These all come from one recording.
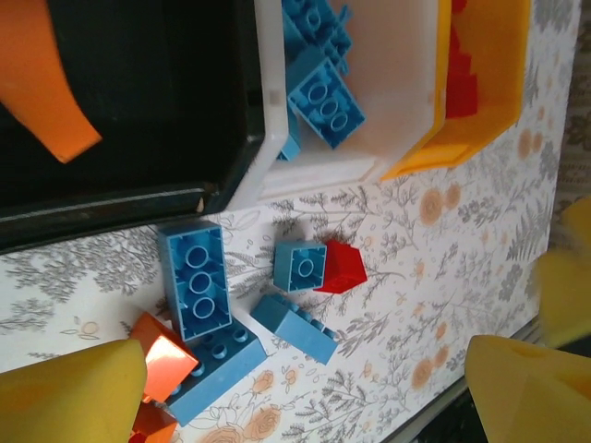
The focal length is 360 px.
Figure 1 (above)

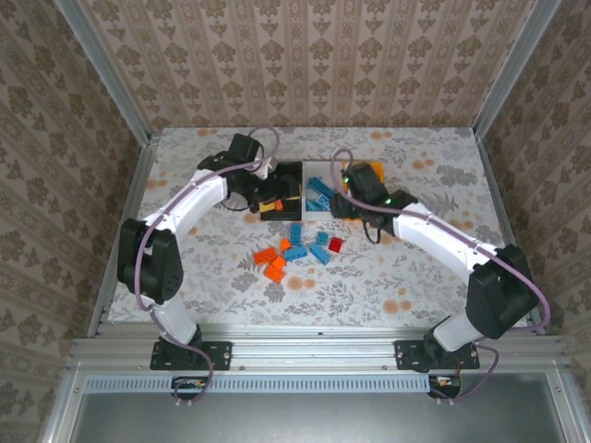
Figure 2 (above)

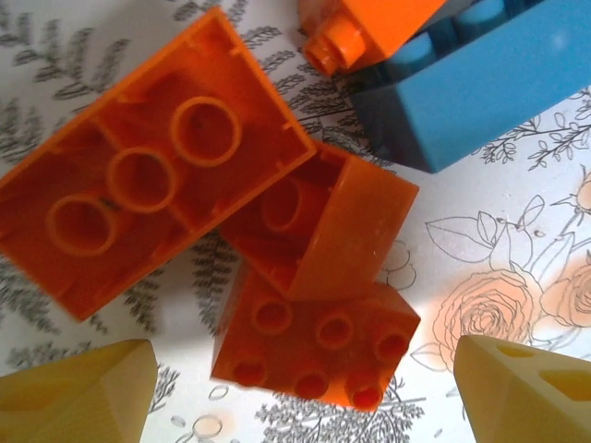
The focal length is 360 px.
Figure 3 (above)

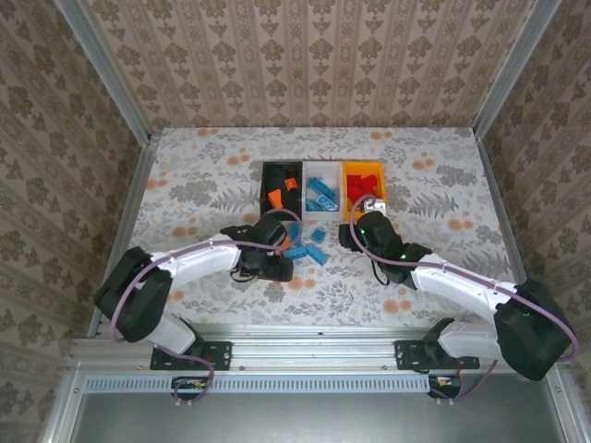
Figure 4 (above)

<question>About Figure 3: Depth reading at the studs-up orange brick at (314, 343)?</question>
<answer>89 millimetres, roughly.</answer>
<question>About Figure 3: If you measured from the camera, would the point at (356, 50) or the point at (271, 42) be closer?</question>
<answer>Looks like the point at (356, 50).</answer>
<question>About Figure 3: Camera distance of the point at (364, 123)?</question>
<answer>It's 94 millimetres away.</answer>
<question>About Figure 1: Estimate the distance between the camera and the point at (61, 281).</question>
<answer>It's about 184 millimetres away.</answer>
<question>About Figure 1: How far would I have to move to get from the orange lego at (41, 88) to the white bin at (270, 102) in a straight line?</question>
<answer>Estimated: 89 millimetres.</answer>
